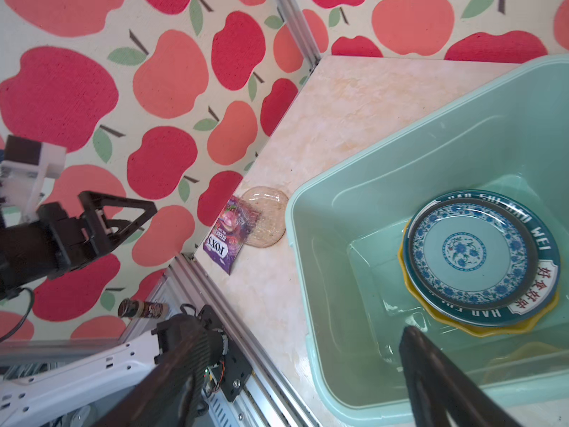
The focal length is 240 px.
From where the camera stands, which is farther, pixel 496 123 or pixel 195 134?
pixel 195 134

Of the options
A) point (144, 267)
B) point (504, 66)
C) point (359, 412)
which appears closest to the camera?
point (359, 412)

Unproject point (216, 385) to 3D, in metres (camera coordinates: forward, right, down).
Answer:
(0.515, -0.137, 0.330)

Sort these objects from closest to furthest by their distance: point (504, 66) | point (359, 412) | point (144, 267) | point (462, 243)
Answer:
1. point (359, 412)
2. point (462, 243)
3. point (504, 66)
4. point (144, 267)

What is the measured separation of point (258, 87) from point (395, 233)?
56.2 cm

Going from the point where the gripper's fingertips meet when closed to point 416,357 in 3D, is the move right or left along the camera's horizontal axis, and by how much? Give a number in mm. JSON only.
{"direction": "right", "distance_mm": 36}

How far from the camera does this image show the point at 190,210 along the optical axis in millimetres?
733

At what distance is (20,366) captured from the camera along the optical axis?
1.928ft

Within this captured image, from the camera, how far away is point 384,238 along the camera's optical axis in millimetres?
434

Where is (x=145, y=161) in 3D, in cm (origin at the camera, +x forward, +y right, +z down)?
(60.1, -33.3, -12.0)

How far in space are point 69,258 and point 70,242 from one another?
0.015m

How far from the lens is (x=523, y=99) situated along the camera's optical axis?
0.814ft

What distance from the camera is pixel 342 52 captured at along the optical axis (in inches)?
27.28

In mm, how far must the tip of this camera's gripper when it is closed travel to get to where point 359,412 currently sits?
173

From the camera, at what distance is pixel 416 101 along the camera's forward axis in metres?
0.500

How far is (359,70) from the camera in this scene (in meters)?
0.630

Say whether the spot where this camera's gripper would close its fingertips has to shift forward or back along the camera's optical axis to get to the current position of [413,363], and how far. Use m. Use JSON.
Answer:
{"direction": "back", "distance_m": 0.018}

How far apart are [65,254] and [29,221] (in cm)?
6.6

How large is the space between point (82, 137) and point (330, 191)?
1.695 feet

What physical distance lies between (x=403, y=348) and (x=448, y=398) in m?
0.025

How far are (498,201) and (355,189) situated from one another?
21.0 centimetres

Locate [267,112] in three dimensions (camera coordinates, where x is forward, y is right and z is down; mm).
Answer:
(771, -51, -308)

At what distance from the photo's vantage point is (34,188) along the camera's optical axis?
0.920 ft

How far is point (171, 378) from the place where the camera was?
0.081 m

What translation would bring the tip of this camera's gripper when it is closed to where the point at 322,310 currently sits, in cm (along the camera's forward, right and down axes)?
(19.3, 4.0, 6.2)

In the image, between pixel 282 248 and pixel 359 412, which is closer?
pixel 359 412

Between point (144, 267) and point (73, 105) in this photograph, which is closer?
point (73, 105)
